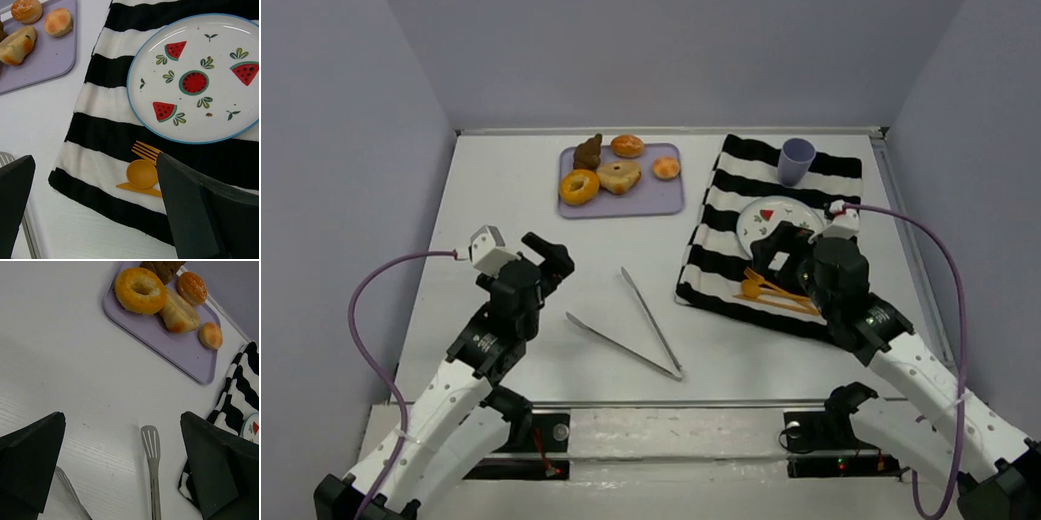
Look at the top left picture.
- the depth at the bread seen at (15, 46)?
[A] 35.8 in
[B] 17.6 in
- [B]
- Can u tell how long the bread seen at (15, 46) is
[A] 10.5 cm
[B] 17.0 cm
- [A]
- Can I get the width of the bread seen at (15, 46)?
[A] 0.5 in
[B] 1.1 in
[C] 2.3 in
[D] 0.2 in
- [C]
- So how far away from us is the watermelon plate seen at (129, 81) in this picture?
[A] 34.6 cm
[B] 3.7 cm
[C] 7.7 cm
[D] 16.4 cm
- [A]
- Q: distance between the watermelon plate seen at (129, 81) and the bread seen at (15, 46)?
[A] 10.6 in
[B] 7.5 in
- [A]
